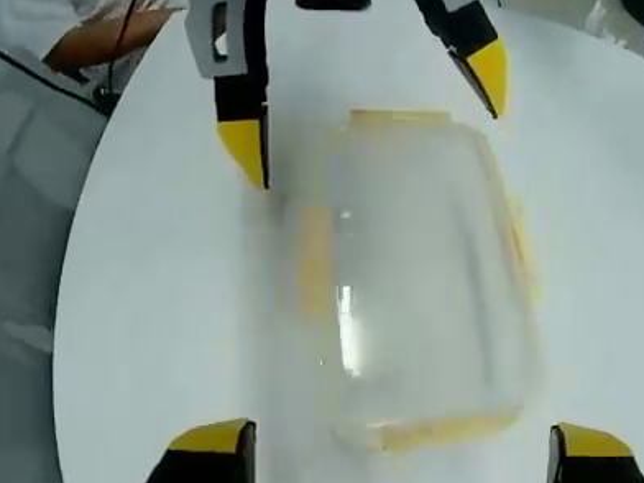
<question>need distance pixel (492, 455) to pixel (413, 242)
Report lengths in centimeters.</question>
<answer>16.0 cm</answer>
<question>From the camera's viewpoint, is pixel (500, 296) closer in than pixel (485, 460)?</question>
<answer>no</answer>
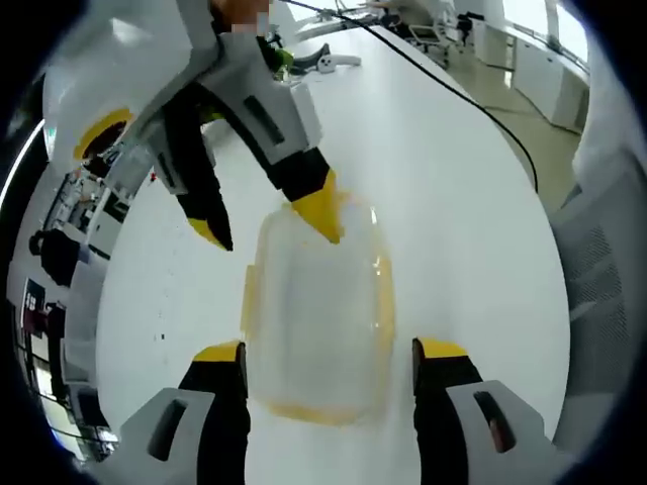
<question>need distance pixel (168, 315) to pixel (169, 156)
Report lengths in centimeters.</question>
<answer>30.4 cm</answer>
<question>From the camera's viewpoint, is pixel (169, 156) closer in than pixel (426, 136)?</question>
<answer>yes</answer>
